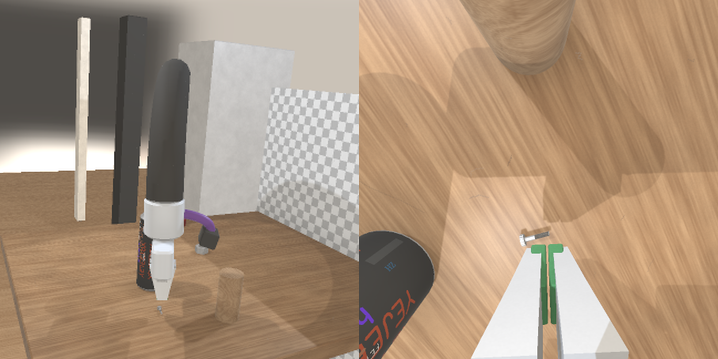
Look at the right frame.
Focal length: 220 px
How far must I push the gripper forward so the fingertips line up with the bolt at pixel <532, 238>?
~2.5 centimeters

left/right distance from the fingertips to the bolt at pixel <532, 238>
0.9 centimeters to the left

